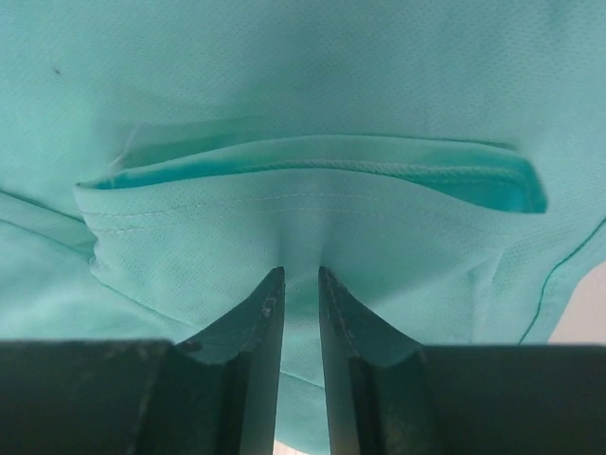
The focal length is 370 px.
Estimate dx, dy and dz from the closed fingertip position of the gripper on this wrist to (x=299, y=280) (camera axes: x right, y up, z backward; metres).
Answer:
(0.000, -0.002, -0.003)

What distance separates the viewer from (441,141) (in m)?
0.122

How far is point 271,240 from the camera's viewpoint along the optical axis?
145 millimetres

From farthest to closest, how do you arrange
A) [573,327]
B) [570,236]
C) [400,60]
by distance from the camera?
[573,327]
[570,236]
[400,60]

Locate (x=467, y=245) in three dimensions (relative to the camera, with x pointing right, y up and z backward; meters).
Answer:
(0.060, -0.005, -0.134)

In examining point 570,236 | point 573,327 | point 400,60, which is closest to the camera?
point 400,60

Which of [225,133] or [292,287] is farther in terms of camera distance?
[292,287]

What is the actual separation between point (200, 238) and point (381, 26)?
97 mm

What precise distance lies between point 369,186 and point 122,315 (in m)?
0.133

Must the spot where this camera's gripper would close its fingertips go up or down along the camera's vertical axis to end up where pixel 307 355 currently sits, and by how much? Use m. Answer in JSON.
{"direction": "down", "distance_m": 0.041}

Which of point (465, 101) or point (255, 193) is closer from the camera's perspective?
point (465, 101)

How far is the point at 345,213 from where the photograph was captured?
13.6 centimetres

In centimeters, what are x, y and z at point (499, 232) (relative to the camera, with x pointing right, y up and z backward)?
(7.0, 0.0, -13.1)

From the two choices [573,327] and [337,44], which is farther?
[573,327]

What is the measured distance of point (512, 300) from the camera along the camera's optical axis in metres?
0.151

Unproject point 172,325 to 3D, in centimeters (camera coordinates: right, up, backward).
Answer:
(-6.2, -4.4, -17.4)

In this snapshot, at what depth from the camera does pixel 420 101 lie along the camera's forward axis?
0.117 meters

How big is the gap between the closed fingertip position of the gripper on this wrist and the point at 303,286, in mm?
7

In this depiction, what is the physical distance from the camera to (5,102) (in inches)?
5.41

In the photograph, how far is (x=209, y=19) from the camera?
11.4cm

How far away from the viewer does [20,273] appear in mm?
176

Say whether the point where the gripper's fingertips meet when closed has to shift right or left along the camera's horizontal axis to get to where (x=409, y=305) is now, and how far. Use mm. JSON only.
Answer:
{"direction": "right", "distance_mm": 45}

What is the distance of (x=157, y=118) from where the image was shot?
0.434ft

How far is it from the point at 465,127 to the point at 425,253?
4.6 cm

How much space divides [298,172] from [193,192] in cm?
4.0
